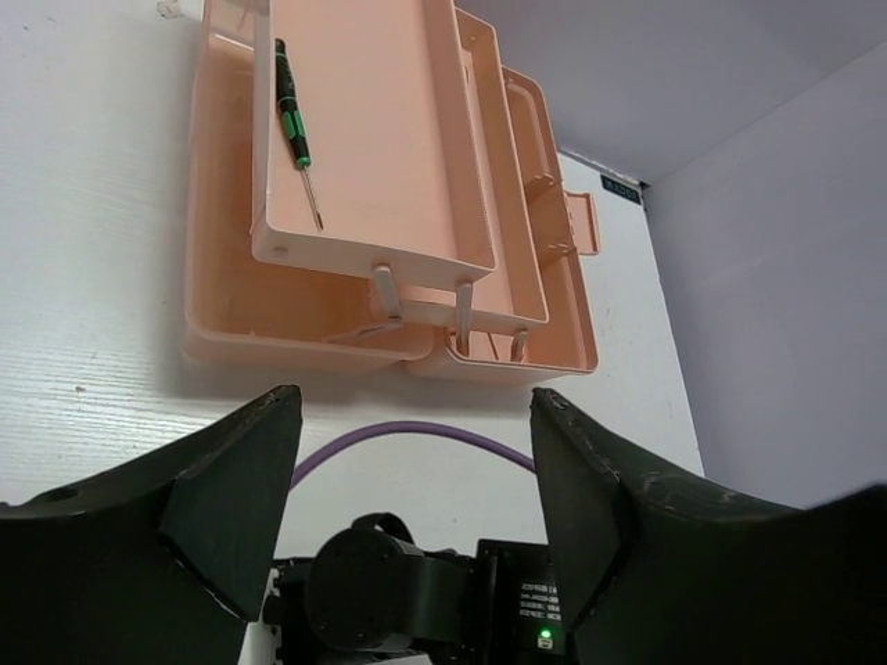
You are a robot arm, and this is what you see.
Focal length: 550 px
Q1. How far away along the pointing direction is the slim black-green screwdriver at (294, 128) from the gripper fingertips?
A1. roughly 27.1 centimetres

